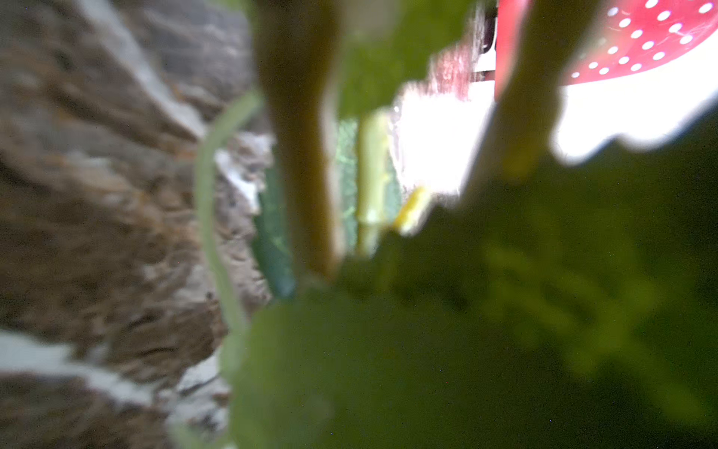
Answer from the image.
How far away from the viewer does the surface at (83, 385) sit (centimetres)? 4.2 cm.
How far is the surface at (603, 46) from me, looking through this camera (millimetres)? 247 mm.
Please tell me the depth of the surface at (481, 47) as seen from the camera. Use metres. 0.279 m.
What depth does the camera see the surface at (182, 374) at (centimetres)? 5.6 cm.
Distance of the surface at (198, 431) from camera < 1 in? Nope.
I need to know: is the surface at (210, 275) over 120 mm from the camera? Nope.
